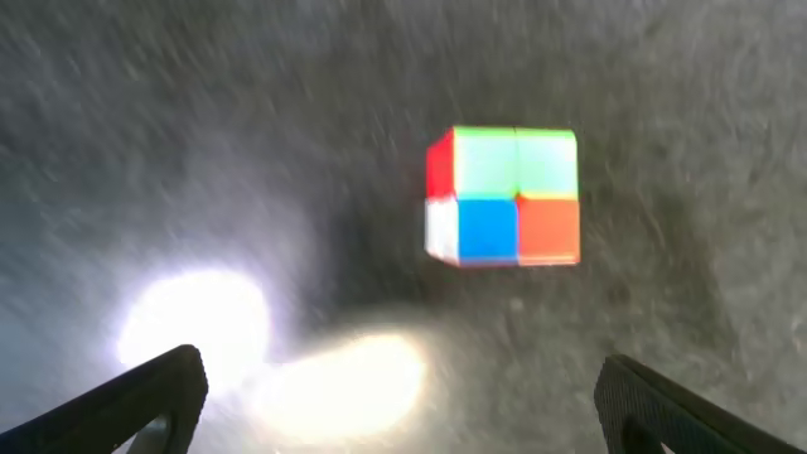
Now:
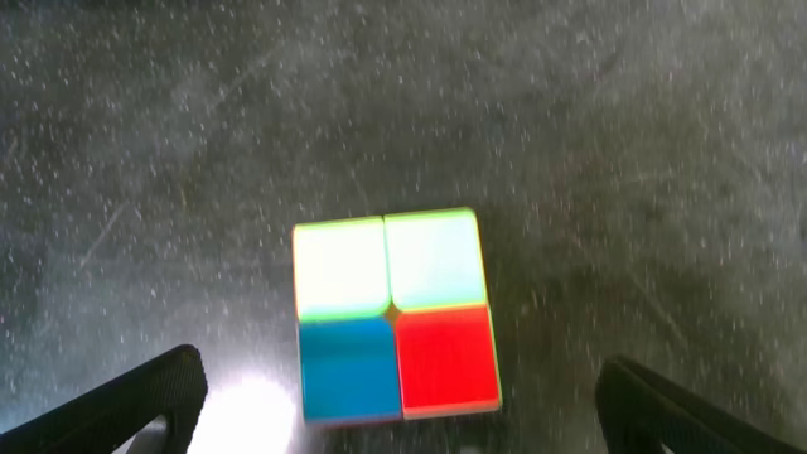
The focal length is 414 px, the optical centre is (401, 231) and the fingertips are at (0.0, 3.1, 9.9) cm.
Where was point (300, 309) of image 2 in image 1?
[457, 185]
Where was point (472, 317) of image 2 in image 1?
[567, 205]
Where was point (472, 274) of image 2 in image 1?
[570, 177]
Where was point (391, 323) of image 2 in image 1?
[516, 202]
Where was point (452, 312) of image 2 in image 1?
[555, 200]
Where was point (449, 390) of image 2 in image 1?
[548, 247]
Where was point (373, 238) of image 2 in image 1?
[509, 143]
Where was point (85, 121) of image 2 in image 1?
[217, 12]
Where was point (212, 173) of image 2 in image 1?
[335, 75]
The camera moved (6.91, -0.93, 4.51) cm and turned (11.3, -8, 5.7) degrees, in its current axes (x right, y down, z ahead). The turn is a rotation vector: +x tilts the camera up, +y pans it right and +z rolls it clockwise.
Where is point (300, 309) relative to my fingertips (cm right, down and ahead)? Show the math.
Match in image 1: (457, 185)
Lens distortion: small
Corrected for the turn = (457, 185) rotated by (-11.3, 8, -5.7) degrees = (516, 258)
Shift in x = 516 - 300 = 216 px
Pixels from centre = 516 - 401 = 115 px
Depth = (focal length * move right - pixels from centre * move ahead) / shift = (414 * 6.91 - 115 * 4.51) / 216 = (2860.74 - 518.65) / 216 = 2342.09 / 216 = 10.8 cm
Right of the camera = (x - centre x) * depth / focal length = (300 - 401) * 10.8 / 414 = -2.6 cm
Down from the camera = (y - centre y) * depth / focal length = (309 - 231) * 10.8 / 414 = 2.0 cm
From the fingertips = (right, down, depth) - fingertips = (-2.6, 2.0, 10.8) - (0.0, 3.1, 9.9) = (-2.6, -1.1, 0.9) cm
Between the fingers? maybe
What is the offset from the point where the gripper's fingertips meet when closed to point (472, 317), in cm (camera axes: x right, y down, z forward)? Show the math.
Match in image 1: (567, 205)
Lens distortion: small
Corrected for the turn = (567, 205) rotated by (-11.3, 8, -5.7) degrees = (640, 267)
Shift in x = 640 - 472 = 168 px
Pixels from centre = 640 - 401 = 239 px
Depth = (focal length * move right - pixels from centre * move ahead) / shift = (414 * 6.91 - 239 * 4.51) / 168 = (2860.74 - 1077.89) / 168 = 1782.85 / 168 = 10.6 cm
Right of the camera = (x - centre x) * depth / focal length = (472 - 401) * 10.6 / 414 = 1.8 cm
Down from the camera = (y - centre y) * depth / focal length = (317 - 231) * 10.6 / 414 = 2.2 cm
From the fingertips = (right, down, depth) - fingertips = (1.8, 2.2, 10.6) - (0.0, 3.1, 9.9) = (1.8, -0.9, 0.7) cm
Between the fingers? maybe
